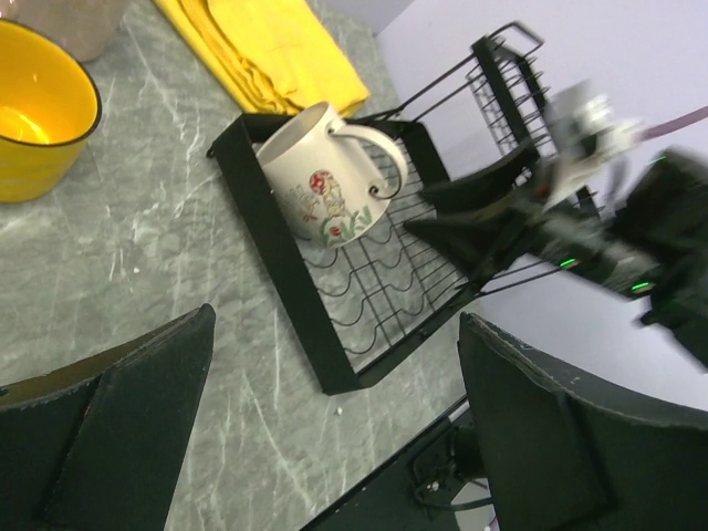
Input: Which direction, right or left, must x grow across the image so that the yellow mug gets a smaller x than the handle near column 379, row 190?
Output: right
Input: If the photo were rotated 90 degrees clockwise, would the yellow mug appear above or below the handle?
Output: above
